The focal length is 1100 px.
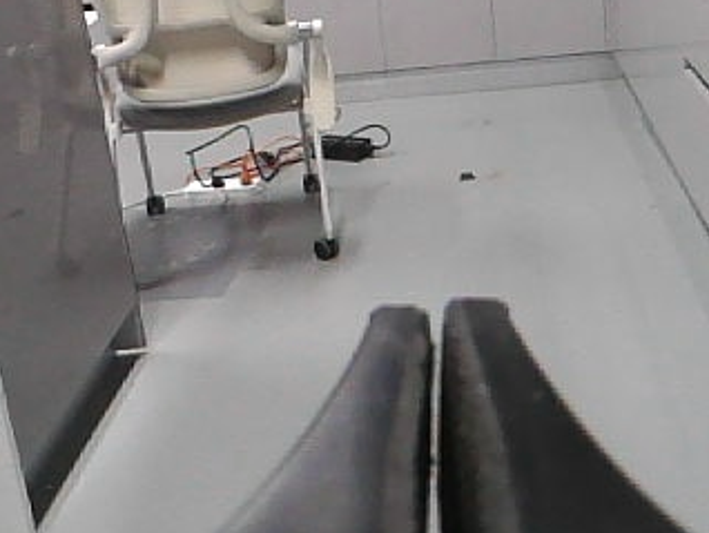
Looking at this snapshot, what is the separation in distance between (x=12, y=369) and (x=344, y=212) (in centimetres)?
130.2

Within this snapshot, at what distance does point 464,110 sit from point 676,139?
1.149 meters

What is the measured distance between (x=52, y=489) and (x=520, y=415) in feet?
6.189

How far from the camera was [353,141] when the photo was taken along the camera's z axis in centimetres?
335.2

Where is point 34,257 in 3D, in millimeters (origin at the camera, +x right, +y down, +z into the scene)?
(-514, -19, 1844)

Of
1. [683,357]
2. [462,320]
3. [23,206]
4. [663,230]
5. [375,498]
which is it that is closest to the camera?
[375,498]

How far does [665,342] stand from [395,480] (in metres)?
2.056

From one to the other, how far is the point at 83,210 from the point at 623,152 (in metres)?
1.637

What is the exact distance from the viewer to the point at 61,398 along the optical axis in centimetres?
193.5

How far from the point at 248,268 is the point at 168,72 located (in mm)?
498

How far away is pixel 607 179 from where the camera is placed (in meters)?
2.904

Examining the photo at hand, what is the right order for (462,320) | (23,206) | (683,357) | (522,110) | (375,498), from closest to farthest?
1. (375,498)
2. (462,320)
3. (23,206)
4. (683,357)
5. (522,110)

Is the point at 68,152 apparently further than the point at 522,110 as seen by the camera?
No

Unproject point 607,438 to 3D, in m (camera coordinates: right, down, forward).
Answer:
(0.408, 0.274, 1.804)

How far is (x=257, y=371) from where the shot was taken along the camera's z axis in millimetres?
2184

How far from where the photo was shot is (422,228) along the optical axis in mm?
2749

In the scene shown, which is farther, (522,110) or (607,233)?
(522,110)

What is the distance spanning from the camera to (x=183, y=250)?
282.4cm

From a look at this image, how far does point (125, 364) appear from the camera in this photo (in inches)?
89.27

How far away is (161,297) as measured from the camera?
101.86 inches

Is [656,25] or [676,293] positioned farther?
[656,25]

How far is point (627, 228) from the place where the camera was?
257.8cm

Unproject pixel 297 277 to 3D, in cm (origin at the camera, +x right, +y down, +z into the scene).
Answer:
(-13.0, 2.4, 257.3)
